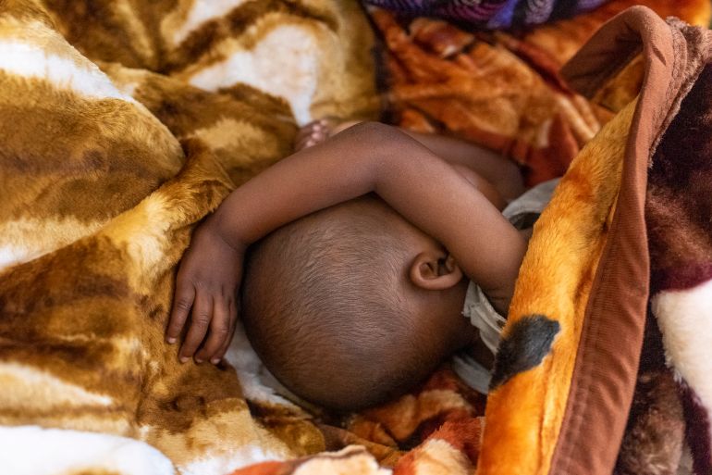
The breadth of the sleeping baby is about 0.26 metres.
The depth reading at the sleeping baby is 0.65 metres.
